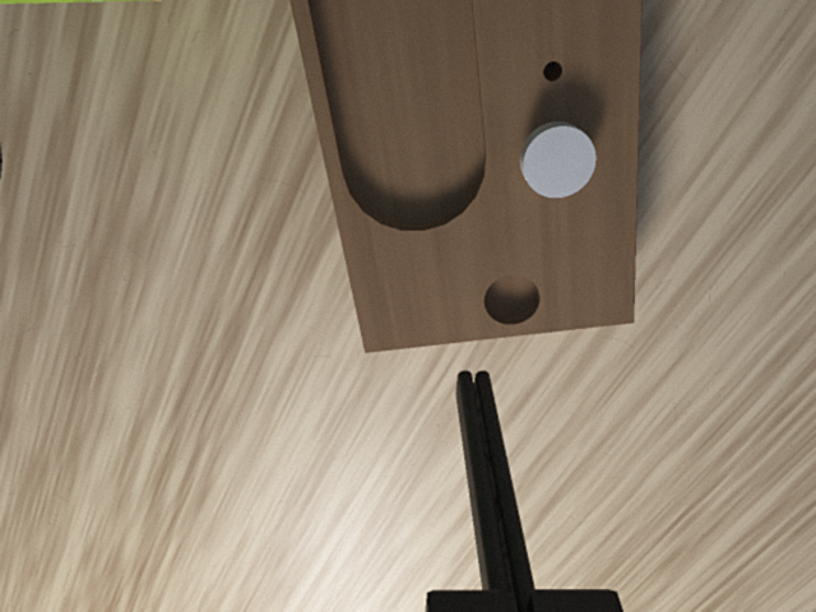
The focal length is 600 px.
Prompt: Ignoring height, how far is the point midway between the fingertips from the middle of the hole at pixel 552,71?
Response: 7.0 cm

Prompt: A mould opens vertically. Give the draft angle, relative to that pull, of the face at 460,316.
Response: 90°

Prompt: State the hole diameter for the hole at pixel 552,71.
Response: 0.7 cm

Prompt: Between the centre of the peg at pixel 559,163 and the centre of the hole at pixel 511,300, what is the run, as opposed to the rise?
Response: 6.0 cm

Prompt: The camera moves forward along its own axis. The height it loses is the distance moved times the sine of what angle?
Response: 63°

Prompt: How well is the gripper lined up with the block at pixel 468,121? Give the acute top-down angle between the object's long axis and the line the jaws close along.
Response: 80°

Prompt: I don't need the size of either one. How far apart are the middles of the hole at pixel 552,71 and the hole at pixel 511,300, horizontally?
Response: 8.9 cm

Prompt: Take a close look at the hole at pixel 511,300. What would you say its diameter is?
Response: 2.3 cm

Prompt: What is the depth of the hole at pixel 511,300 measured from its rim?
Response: 0.7 cm

